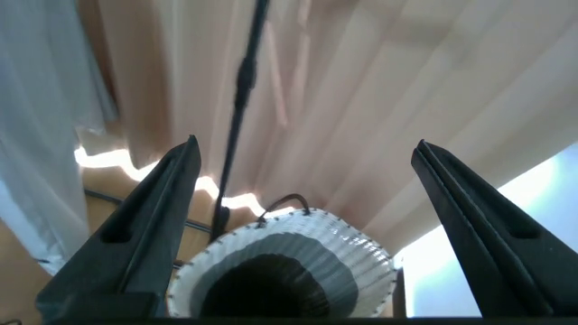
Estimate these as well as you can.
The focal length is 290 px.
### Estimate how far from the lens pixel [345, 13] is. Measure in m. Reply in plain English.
It's roughly 0.589 metres from the lens.

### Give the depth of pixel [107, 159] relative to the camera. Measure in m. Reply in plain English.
Roughly 1.131 metres.

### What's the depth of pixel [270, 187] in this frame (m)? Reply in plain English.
I'd say 1.158 metres.

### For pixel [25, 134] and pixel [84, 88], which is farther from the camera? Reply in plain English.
Pixel [84, 88], I'd say.

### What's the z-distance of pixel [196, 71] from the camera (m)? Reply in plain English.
Approximately 0.754 metres.

